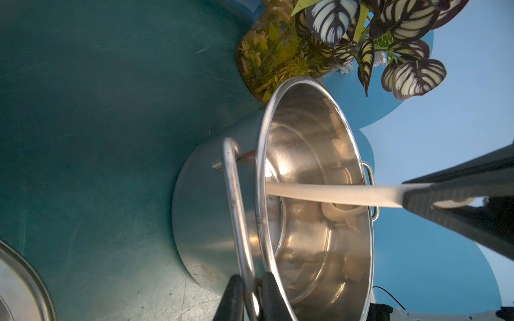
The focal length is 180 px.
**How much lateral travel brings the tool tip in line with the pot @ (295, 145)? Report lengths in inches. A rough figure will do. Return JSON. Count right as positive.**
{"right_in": 3}

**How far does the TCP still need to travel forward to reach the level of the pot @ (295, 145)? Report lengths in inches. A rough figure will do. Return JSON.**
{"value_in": 9}

